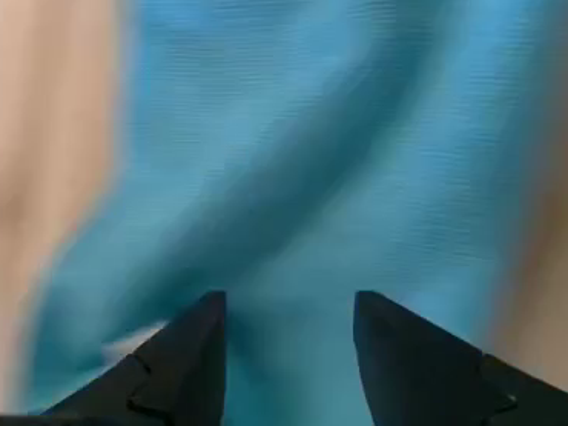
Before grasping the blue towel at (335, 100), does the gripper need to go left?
No.

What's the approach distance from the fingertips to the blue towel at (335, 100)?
5.6 cm.

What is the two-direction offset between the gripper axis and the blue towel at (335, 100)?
1.4 cm right / 4.1 cm up.

